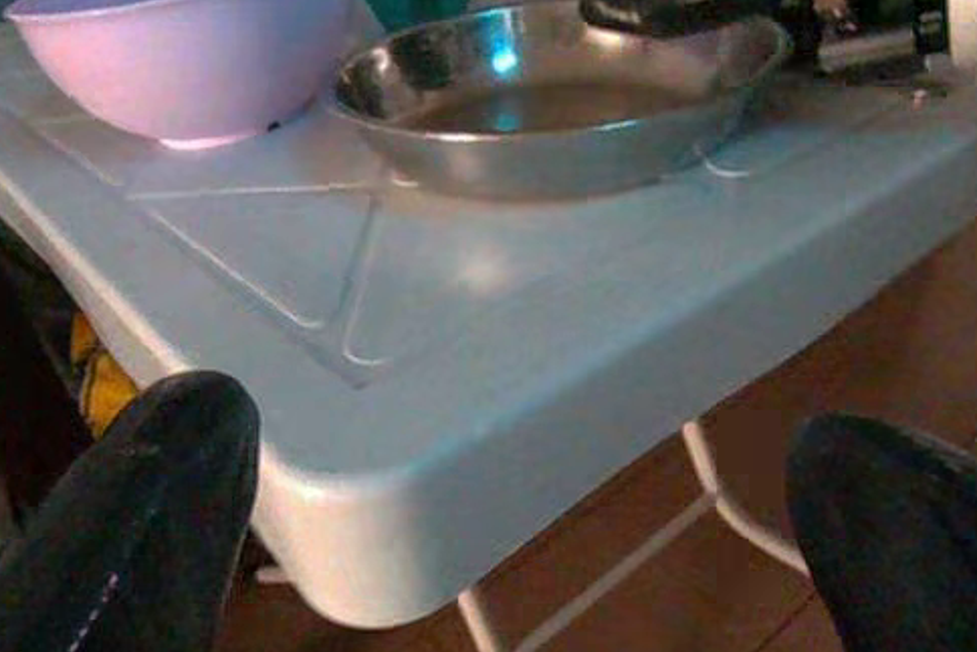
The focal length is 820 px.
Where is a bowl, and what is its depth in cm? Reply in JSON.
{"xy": [196, 49], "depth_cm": 30.4}
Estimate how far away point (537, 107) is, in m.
0.32
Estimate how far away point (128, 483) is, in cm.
7.0
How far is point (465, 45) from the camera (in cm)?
34.1
